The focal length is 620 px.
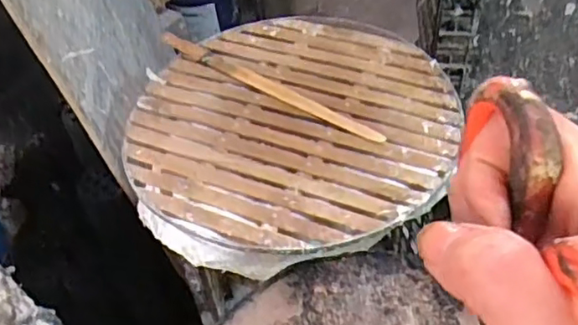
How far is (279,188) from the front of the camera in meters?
0.798

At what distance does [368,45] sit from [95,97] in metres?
0.443

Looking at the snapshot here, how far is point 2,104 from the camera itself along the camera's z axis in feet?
4.739

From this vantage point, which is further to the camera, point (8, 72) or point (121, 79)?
point (8, 72)

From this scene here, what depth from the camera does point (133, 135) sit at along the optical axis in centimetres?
89.7

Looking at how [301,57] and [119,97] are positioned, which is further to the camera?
[119,97]

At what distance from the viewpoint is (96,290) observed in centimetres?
148.5

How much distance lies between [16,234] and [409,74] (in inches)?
37.34

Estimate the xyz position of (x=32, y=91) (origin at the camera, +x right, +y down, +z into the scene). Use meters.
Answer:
(-0.605, -0.167, 1.453)

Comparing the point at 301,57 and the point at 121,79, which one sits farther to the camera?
the point at 121,79

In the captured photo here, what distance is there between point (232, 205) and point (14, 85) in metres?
0.891

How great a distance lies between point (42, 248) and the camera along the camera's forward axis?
4.615 ft

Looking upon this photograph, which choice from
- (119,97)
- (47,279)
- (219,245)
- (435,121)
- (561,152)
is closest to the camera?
(561,152)

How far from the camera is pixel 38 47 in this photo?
796 millimetres

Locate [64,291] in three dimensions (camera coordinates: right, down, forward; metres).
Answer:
(-0.519, 0.300, 1.428)

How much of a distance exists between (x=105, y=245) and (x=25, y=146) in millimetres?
312

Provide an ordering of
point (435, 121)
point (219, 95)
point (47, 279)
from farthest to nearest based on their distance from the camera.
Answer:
point (47, 279) > point (219, 95) > point (435, 121)

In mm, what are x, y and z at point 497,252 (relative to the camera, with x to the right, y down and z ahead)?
(54, 23, 160)

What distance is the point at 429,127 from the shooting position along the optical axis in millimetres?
853

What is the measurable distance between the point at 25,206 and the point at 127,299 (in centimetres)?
33.3

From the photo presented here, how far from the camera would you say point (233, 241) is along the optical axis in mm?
746

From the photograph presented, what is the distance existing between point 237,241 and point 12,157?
95.0 centimetres

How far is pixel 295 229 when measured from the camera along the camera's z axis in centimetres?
74.3
